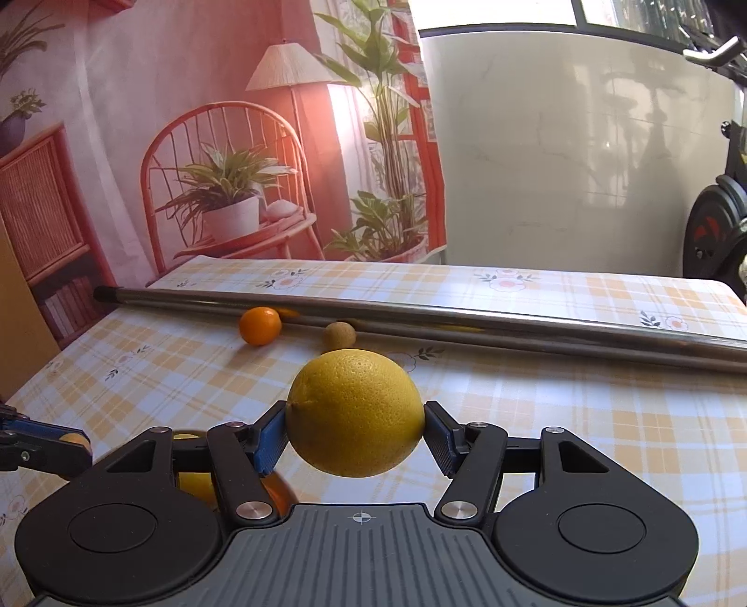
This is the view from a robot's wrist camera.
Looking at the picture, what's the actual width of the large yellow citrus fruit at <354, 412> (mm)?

Approx. 47mm

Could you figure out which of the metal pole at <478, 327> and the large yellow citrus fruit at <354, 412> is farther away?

The metal pole

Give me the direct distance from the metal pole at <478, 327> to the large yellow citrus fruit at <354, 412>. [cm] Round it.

Approx. 17cm

